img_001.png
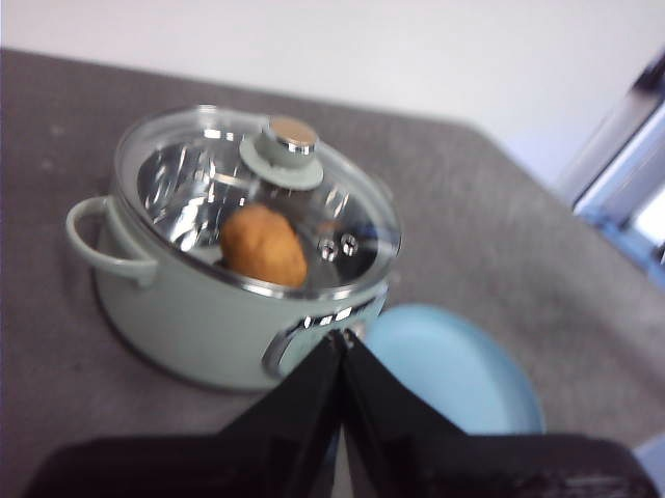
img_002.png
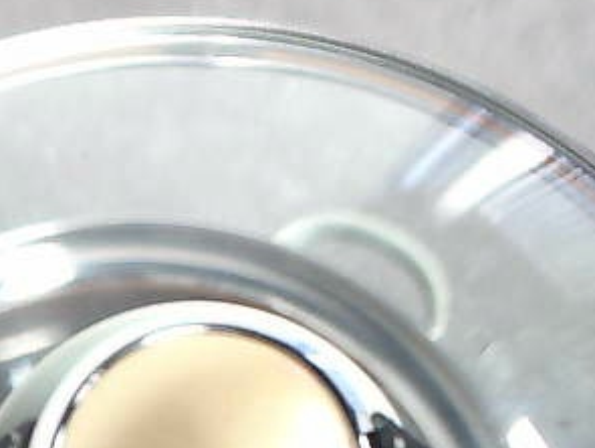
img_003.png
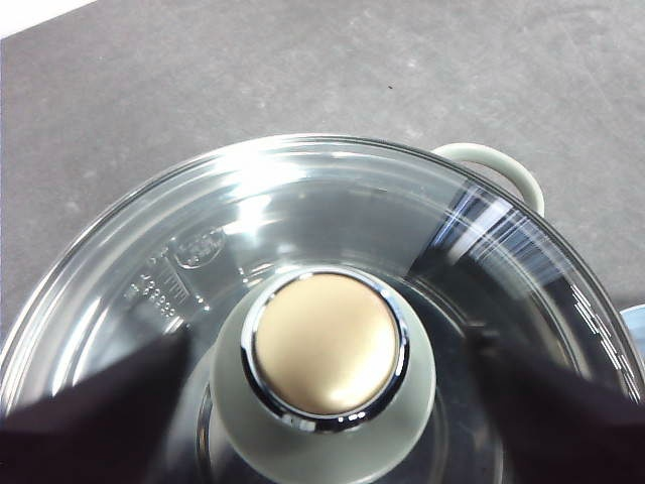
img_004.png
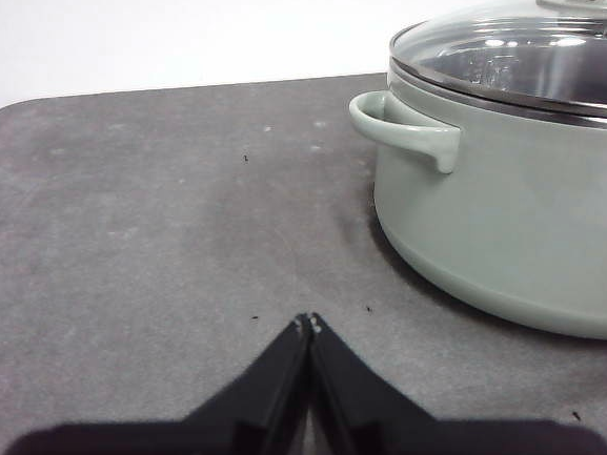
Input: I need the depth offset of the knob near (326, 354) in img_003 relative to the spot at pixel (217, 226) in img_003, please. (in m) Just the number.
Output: -0.094
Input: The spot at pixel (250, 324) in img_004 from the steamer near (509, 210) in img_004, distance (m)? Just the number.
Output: 0.163
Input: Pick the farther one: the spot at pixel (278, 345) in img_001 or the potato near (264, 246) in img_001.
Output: potato near (264, 246) in img_001
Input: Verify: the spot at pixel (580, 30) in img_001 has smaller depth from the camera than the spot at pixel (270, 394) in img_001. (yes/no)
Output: No
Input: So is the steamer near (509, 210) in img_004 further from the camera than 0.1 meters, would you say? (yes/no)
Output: Yes
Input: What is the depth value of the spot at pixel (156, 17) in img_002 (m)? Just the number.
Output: 0.604
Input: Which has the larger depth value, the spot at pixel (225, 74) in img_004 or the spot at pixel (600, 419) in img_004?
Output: spot at pixel (225, 74) in img_004
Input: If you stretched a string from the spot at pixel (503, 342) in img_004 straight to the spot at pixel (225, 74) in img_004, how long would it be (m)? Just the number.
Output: 0.613
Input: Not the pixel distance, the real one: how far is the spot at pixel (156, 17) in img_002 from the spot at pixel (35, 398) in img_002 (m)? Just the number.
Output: 0.513
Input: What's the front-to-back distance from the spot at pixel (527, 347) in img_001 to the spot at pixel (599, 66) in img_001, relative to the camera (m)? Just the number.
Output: 0.688
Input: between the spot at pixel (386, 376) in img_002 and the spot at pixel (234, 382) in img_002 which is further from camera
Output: spot at pixel (386, 376) in img_002
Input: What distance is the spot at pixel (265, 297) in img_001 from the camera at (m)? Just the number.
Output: 0.307
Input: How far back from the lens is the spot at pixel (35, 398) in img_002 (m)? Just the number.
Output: 0.120
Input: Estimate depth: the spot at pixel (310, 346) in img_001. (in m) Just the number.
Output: 0.343
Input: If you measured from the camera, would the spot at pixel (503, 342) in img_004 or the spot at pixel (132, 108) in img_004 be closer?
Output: spot at pixel (503, 342) in img_004
